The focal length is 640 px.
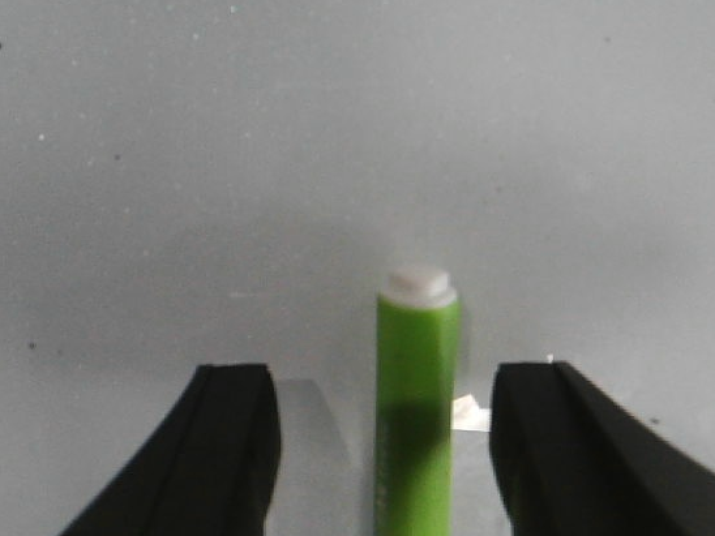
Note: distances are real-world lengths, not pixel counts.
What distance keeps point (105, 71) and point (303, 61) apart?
3.9cm

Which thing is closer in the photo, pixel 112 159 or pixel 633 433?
pixel 633 433

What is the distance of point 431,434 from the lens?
0.426 feet

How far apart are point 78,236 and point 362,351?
0.206ft

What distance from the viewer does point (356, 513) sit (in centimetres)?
14.5

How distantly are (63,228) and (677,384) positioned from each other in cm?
13.2

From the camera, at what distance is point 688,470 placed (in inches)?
3.09

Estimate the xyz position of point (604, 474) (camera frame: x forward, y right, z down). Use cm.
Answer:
(8.4, 3.2, 2.7)

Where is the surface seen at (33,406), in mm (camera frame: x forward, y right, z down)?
(140, -69, 29)

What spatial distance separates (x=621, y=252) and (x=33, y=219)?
12.0 cm

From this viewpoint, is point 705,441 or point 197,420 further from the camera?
point 705,441

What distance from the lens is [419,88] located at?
125mm

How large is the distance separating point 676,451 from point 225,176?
0.302 feet

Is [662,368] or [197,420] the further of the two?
[662,368]

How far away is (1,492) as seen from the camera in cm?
14.5

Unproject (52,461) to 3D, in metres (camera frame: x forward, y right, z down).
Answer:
(0.143, -0.066, 0.042)

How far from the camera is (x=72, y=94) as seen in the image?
12.7cm

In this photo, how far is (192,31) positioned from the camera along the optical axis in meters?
0.124

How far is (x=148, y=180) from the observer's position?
13.0 centimetres

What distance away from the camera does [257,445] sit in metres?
0.098

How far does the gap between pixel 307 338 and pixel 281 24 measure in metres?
0.064
